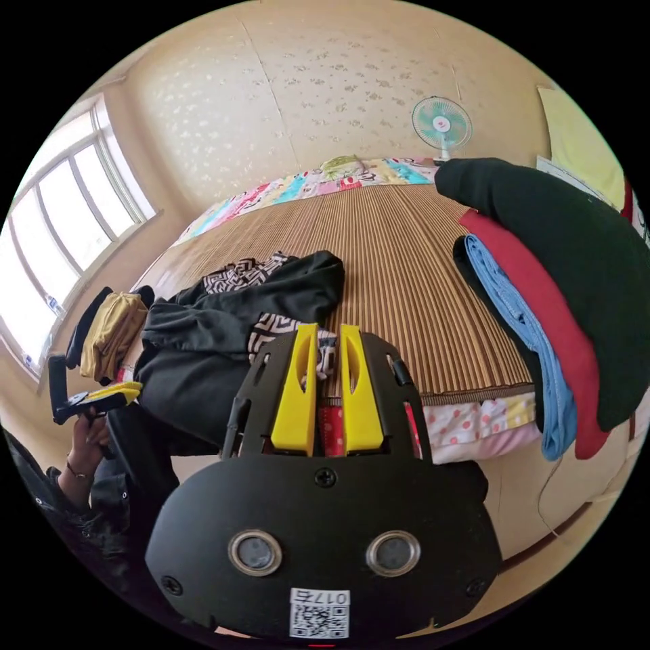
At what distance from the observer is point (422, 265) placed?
0.32 m

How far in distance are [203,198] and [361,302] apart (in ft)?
6.89

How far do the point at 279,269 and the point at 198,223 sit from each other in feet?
4.56

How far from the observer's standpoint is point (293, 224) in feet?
1.90

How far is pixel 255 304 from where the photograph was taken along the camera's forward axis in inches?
13.28

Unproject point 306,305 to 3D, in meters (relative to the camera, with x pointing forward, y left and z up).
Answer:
(0.299, 0.029, 0.043)

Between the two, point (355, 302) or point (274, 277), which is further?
point (274, 277)

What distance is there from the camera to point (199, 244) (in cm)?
76.9

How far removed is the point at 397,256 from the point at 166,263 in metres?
1.15

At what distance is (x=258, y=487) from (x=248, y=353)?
0.797 feet

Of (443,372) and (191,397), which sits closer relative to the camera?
(443,372)

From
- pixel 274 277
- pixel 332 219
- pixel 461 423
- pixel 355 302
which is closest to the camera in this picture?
pixel 461 423

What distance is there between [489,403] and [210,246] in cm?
96.3

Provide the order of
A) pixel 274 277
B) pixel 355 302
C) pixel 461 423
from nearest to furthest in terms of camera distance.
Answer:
pixel 461 423 < pixel 355 302 < pixel 274 277

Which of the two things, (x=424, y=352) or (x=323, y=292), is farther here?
(x=323, y=292)

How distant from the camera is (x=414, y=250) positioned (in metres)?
0.35

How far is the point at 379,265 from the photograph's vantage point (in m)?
0.34

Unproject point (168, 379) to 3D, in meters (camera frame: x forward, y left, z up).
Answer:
(0.287, 0.299, -0.089)

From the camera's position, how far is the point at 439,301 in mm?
264

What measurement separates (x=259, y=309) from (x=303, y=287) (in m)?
0.09

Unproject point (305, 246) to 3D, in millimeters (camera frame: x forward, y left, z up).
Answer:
(452, 49, 218)

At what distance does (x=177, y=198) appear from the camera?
1339 millimetres

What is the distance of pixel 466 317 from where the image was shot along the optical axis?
235 mm
